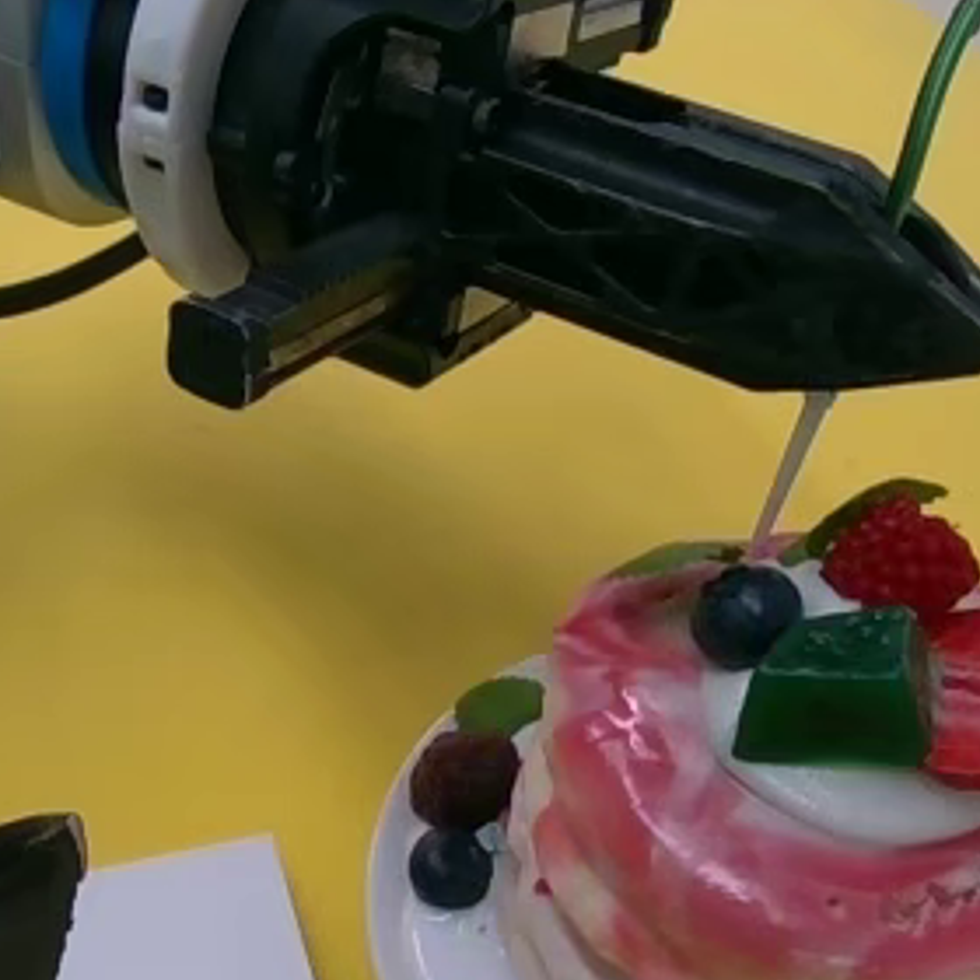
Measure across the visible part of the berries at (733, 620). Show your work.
Physical size ~ 1.5 cm
Edges: (697, 645), (794, 581)
Apparent size = sqrt((794 - 697)**2 + (645 - 581)**2) = 116 px
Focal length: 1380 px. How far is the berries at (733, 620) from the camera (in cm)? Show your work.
Depth = focal length * physical size / apparent size = 1380 * 1.5 / 116 = 17.8 cm
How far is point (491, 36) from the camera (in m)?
0.172
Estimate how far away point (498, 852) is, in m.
0.226
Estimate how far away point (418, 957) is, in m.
0.223
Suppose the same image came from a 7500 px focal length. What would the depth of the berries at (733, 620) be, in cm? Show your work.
Depth = focal length * physical size / apparent size = 7500 * 1.5 / 116 = 97.0 cm
